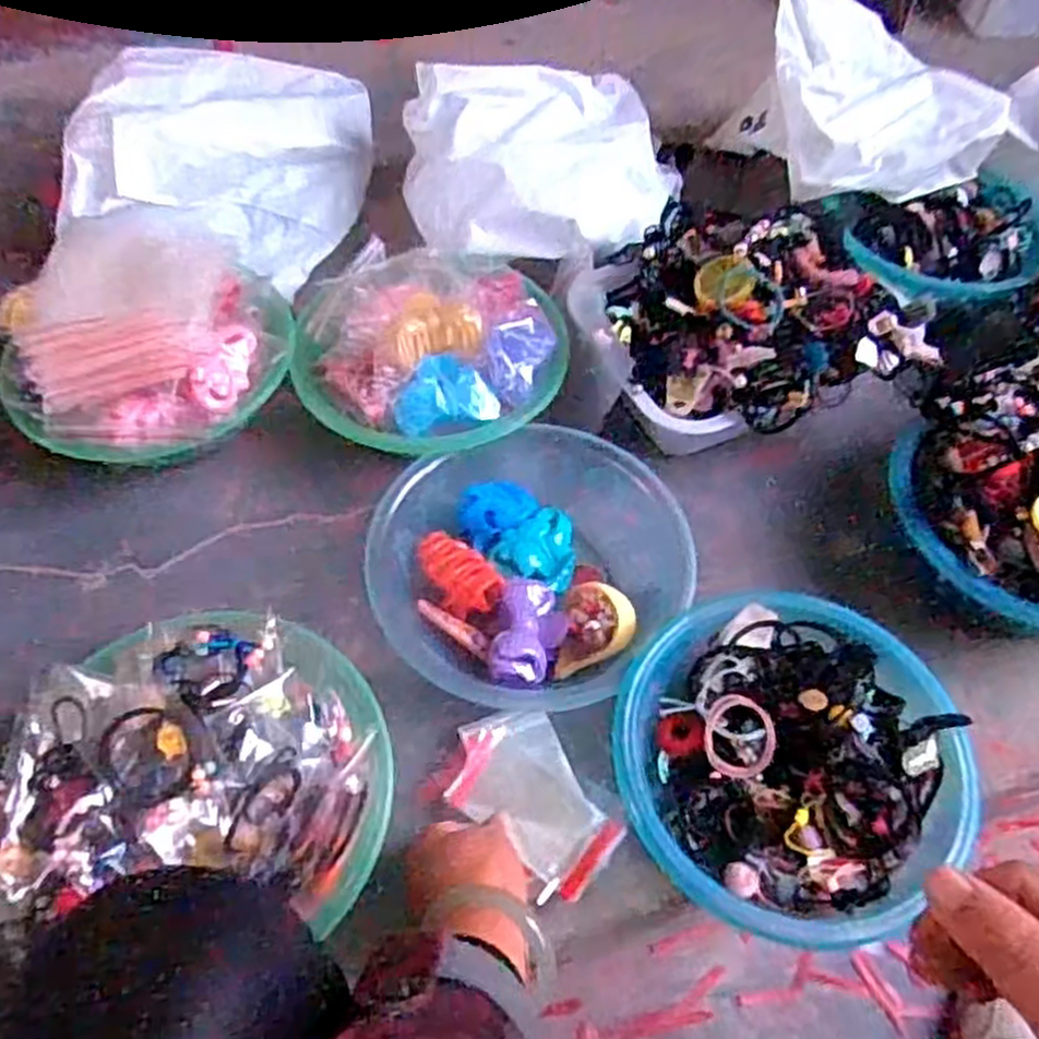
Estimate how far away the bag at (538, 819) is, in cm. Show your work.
Edge pixels: (463, 726), (597, 876)
Physical size ≈ 13.9 cm
Size in the image = sqrt((597 - 463)^2 + (876 - 726)^2) = 201 px
Focal length ≈ 850 px
Distance = focal length * physical size / size in the image = 850 * 13.9 / 201 = 58.8 cm
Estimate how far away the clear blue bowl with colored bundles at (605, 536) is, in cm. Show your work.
Edge pixels: (362, 567), (698, 567)
Physical size ≈ 26.2 cm
Size in the image = 698 - 362 = 336 px
Distance = focal length * physical size / size in the image = 850 * 26.2 / 336 = 66.3 cm
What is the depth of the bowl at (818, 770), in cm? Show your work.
Edge pixels: (614, 772), (979, 772)
Physical size ≈ 24.3 cm
Size in the image = 979 - 614 = 365 px
Distance = focal length * physical size / size in the image = 850 * 24.3 / 365 = 56.6 cm
